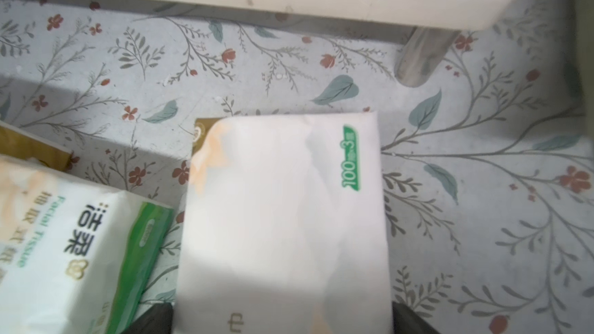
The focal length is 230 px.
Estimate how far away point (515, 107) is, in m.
0.15
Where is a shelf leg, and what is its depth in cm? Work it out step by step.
Position in the image: (418, 58)
Edge pixels: (407, 42), (439, 63)
Span in pixels = sqrt((439 - 407)^2 + (63 - 42)^2) = 38 px
Real span: about 2.3 cm
Distance from the camera = focal length * real span / span in pixels = 230 * 2.3 / 38 = 13.9 cm
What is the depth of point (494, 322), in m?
0.12
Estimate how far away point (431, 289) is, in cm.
13.1
